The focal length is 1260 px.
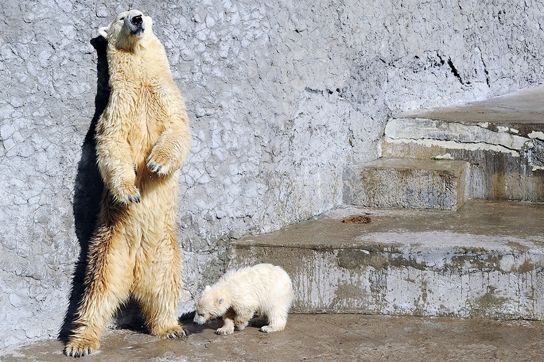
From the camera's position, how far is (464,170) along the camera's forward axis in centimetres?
916

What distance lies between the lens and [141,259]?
673 cm

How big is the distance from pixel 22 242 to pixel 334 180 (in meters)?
3.23

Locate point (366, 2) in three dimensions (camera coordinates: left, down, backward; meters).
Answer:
(-0.75, -1.42, -9.95)

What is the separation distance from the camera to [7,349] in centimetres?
641

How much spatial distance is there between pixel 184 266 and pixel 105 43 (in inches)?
59.8

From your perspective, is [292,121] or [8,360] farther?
[292,121]

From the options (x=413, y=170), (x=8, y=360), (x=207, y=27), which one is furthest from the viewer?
(x=413, y=170)

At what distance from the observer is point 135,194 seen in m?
6.21

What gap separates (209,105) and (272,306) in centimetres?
134

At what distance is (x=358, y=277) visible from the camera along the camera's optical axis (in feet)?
23.9

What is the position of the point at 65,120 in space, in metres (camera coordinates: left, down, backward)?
(1.09, -0.32, -6.61)

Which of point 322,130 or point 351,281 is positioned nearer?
point 351,281

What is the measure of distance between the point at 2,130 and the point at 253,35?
2023mm

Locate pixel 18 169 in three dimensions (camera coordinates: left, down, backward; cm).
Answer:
(130, -6, -643)

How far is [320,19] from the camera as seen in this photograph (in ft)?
29.0

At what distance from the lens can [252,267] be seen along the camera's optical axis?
7062 millimetres

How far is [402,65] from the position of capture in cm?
1084

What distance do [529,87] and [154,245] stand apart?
806 cm

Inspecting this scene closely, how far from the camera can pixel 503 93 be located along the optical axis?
13242 millimetres

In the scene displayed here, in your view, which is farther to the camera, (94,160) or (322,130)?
(322,130)

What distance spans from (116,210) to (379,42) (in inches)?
167

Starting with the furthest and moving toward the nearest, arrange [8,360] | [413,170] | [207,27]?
[413,170]
[207,27]
[8,360]
